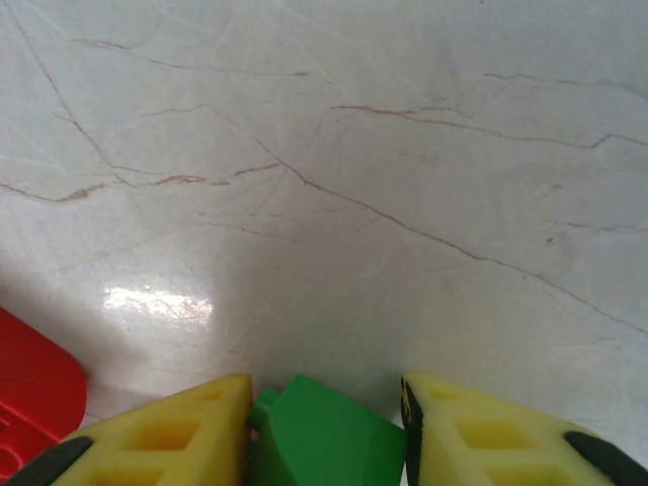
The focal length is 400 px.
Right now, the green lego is 15 mm from the gripper tips.
